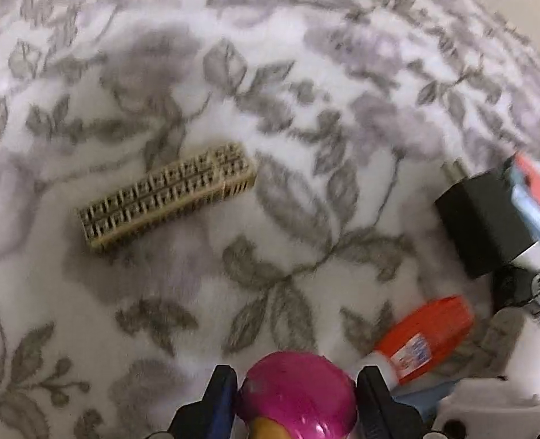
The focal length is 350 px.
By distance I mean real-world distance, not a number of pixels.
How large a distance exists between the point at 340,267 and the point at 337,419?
82mm

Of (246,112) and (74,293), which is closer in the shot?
(74,293)

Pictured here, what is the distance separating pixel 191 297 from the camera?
147 millimetres

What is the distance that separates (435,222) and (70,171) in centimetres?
19.8

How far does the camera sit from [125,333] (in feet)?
0.447

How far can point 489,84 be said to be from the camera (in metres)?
0.250

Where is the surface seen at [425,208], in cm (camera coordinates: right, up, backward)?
(8.8, 0.9, -18.6)

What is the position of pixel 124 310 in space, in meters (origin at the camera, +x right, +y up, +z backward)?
(-0.064, -0.037, -0.140)

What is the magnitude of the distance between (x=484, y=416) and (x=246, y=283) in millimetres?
114

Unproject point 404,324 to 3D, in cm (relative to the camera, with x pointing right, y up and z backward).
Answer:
(6.1, -4.6, -14.6)

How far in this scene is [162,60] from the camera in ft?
0.636

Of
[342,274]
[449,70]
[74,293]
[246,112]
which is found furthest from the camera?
[449,70]

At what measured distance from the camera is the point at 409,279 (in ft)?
0.552

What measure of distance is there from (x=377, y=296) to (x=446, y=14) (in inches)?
12.18

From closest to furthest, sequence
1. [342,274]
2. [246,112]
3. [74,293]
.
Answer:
1. [74,293]
2. [342,274]
3. [246,112]

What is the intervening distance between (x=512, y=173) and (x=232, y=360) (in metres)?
0.205

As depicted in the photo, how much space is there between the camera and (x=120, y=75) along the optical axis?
7.32 inches

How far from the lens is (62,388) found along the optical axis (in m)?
0.122

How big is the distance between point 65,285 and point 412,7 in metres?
0.352

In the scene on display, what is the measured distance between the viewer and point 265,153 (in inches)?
7.08

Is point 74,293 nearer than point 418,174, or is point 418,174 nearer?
point 74,293

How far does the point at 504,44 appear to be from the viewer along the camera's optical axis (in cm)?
29.4

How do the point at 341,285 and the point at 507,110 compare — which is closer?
the point at 341,285
